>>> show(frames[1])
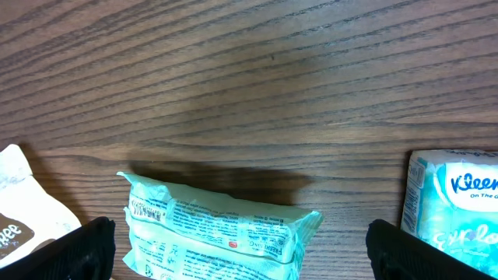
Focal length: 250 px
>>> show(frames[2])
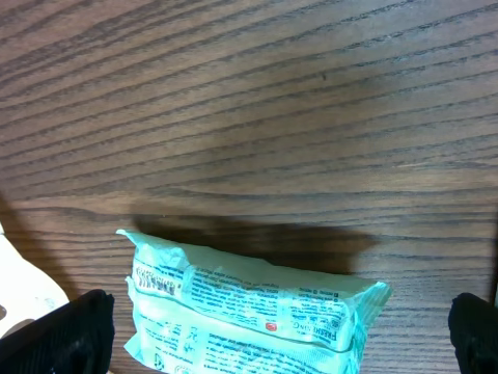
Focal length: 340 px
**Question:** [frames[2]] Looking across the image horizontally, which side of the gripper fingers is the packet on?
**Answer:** left

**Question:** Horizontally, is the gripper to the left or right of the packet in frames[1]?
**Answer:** right

